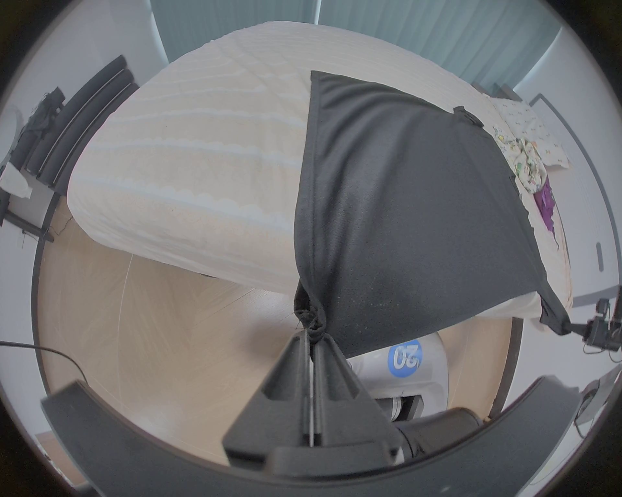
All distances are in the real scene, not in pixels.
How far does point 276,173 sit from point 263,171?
16 millimetres

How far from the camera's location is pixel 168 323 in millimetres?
485

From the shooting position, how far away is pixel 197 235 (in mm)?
170

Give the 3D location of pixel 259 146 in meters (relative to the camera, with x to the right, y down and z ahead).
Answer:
(-0.063, -0.128, 0.185)

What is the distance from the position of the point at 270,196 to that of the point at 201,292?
0.545 m

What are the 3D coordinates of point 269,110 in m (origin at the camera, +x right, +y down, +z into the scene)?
(-0.061, -0.207, 0.206)

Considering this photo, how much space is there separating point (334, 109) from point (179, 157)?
0.231 metres

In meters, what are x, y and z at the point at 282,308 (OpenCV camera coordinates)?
(-0.096, 0.207, 0.556)

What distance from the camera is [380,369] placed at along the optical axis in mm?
281

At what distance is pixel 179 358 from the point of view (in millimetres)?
457

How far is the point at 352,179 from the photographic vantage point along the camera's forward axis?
6.65 inches

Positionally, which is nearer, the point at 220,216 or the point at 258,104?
the point at 220,216

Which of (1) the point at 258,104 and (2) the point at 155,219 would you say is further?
(1) the point at 258,104

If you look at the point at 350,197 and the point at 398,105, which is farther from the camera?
the point at 398,105

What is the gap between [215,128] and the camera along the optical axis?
18.8 centimetres

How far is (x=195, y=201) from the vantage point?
0.533 feet

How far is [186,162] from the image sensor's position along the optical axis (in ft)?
0.557

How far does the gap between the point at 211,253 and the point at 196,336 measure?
0.525 meters

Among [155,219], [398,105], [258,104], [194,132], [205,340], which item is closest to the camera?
[155,219]

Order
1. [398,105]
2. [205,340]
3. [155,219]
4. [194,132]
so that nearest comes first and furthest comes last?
[155,219] < [194,132] < [398,105] < [205,340]

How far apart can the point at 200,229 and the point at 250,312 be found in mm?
448

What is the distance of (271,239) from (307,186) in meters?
0.064

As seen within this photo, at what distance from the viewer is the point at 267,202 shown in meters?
0.169
